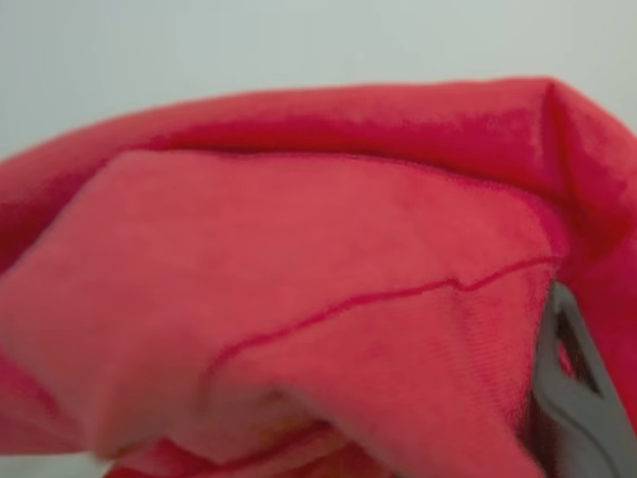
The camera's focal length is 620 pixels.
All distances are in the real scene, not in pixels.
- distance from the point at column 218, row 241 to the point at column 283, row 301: 13 mm.
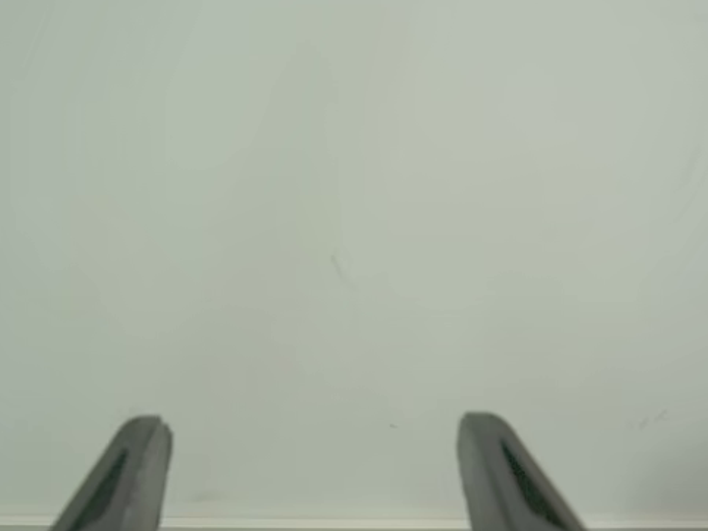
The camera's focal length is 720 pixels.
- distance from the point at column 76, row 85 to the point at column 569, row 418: 588 mm.
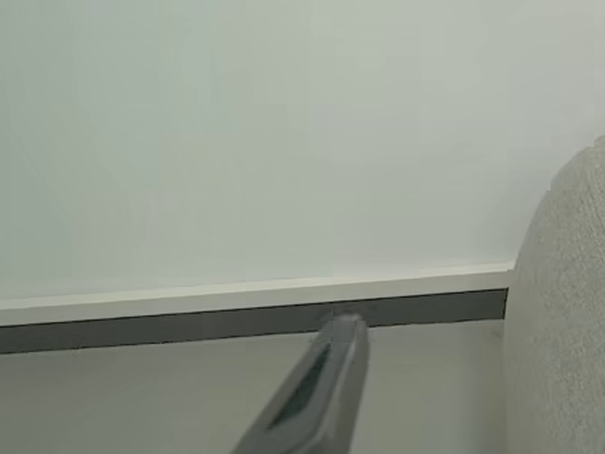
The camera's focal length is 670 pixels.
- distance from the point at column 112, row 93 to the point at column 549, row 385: 479 mm.
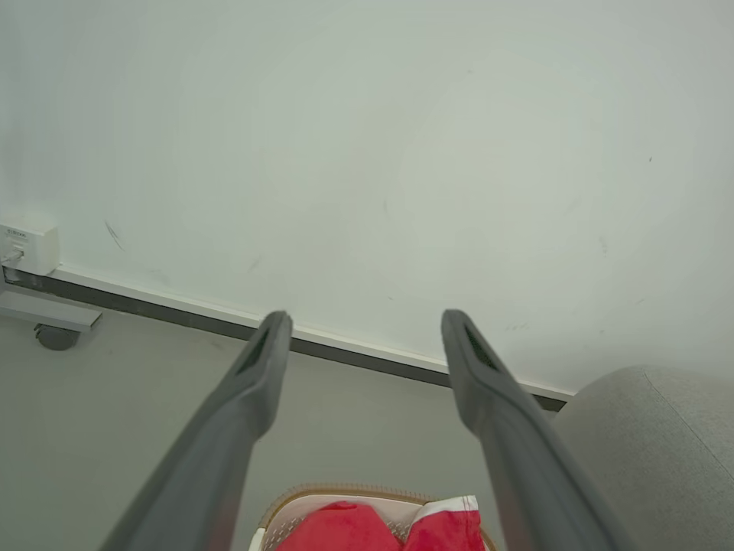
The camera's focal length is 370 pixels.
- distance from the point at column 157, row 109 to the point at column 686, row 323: 1129 mm.
